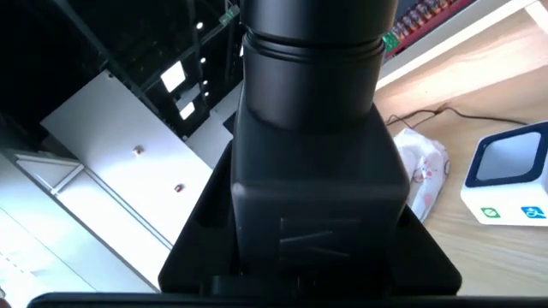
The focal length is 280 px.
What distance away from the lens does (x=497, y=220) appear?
0.371 metres

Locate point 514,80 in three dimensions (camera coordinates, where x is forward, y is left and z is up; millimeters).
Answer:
(604, -519, 167)

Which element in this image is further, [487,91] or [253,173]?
[487,91]

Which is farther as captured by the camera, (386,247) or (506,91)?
(506,91)

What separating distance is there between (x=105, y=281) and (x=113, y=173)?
5.257 feet

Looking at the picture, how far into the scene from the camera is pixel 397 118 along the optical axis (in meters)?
1.008

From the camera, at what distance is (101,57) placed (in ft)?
11.683

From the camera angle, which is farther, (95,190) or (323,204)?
(95,190)

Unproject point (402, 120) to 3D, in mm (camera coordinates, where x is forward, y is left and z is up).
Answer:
(956, -437, 127)

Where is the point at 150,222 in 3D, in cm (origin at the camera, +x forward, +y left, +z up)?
(372.9, 164.9, -86.3)

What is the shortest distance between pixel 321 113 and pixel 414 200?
20.10 inches

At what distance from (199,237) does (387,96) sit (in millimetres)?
1039

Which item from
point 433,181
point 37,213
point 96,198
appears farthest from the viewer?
point 96,198

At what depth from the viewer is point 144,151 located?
3820 mm

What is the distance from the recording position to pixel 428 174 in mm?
526

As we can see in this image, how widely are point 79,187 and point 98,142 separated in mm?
621

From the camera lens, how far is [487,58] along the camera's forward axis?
2.039ft

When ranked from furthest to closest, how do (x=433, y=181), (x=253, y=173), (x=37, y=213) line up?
(x=37, y=213) > (x=433, y=181) > (x=253, y=173)

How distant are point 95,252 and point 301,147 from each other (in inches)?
120.21

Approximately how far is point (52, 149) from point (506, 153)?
456.8cm

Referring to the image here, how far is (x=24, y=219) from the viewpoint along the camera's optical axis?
2389 millimetres

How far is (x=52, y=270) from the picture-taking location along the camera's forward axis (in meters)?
2.409

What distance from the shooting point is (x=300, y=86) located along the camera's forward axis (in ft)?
0.205
